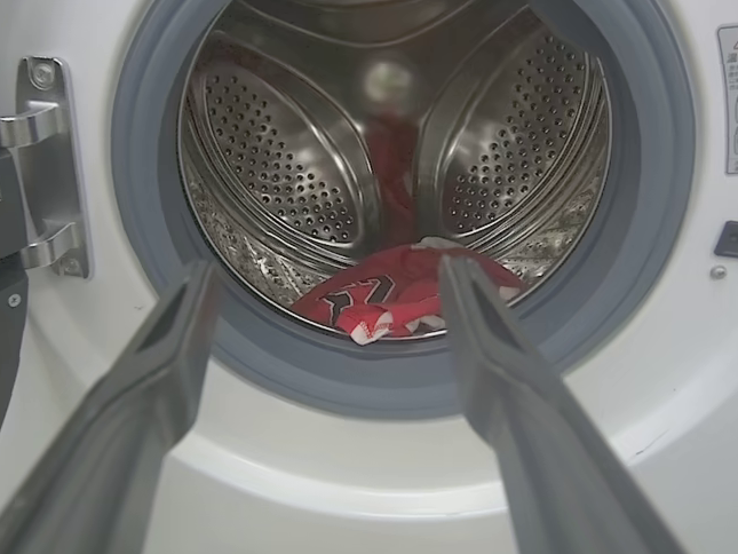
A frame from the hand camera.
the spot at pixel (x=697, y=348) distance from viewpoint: 381 mm
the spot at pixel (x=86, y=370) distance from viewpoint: 399 mm
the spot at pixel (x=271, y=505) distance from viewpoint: 447 mm
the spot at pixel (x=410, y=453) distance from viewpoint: 441 mm
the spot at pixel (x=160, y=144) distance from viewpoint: 335 mm
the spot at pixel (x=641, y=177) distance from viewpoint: 328 mm
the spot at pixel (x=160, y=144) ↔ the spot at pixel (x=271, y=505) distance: 286 mm
